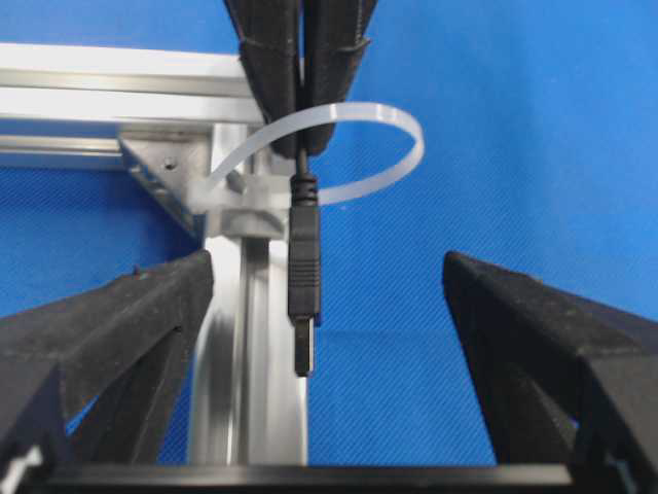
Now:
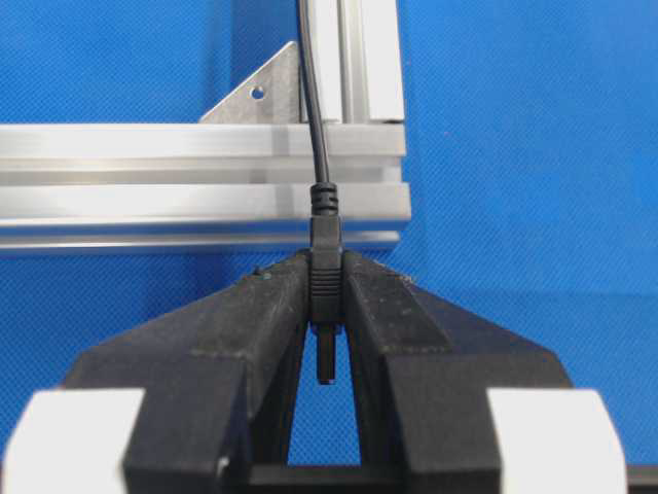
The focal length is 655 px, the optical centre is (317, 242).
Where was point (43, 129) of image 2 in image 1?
out of view
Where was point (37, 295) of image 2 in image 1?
out of view
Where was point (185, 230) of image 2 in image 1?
out of view
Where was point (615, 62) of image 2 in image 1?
out of view
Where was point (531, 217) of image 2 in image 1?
out of view
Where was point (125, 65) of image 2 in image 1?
out of view
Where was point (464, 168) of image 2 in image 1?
out of view
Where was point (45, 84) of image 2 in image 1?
out of view
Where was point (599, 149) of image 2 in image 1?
out of view
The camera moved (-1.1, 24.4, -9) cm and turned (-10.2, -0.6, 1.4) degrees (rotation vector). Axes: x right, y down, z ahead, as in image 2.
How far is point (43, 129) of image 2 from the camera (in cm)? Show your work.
In image 1: out of view, so can't triangulate
Depth by eye ~ 17.5 cm
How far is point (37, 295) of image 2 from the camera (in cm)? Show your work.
In image 1: out of view, so can't triangulate
Depth by eye ~ 18.0 cm
